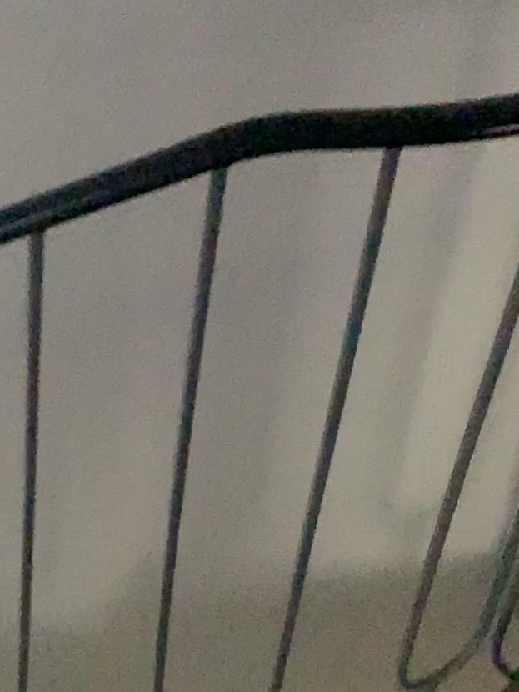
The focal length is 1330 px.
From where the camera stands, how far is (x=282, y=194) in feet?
5.60

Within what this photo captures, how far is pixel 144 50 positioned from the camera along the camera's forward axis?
5.10 ft

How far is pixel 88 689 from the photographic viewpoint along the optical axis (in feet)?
7.32

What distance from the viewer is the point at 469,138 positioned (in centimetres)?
120

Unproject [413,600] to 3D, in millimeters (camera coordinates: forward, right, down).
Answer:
(1611, 182, 304)

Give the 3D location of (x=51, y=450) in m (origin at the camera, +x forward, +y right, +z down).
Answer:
(1.91, -0.30, 0.15)

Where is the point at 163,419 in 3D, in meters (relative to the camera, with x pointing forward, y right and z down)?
(1.88, -0.14, 0.10)

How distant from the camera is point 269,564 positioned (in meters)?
2.06

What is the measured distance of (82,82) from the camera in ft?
5.15

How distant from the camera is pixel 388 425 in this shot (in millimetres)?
1927

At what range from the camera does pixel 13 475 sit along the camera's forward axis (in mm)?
1928

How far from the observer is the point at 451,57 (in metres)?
1.58
